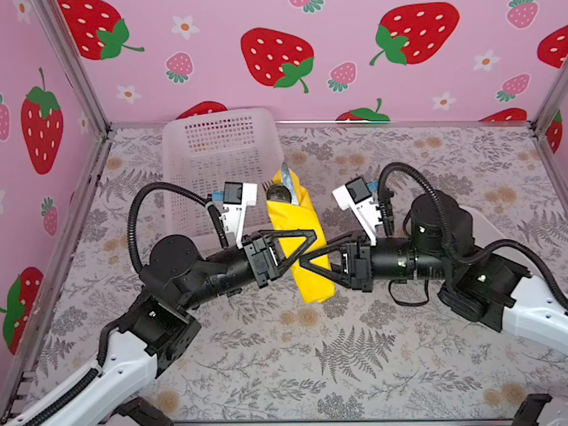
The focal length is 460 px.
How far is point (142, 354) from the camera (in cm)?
53.8
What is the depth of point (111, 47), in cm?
109.0
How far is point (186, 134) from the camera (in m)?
1.13
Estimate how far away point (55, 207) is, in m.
1.05
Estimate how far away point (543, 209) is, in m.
1.07
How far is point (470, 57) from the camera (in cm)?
113.2
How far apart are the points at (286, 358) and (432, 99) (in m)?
0.76
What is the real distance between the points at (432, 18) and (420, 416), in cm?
82.2
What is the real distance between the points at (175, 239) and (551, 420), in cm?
56.0
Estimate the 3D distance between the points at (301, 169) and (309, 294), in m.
0.53
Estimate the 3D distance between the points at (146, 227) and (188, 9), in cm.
50.0
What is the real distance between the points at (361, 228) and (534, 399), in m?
0.38
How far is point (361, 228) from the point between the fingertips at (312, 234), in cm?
8.2
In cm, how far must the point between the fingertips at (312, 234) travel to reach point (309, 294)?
8.5
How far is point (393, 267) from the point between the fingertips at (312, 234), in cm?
12.5
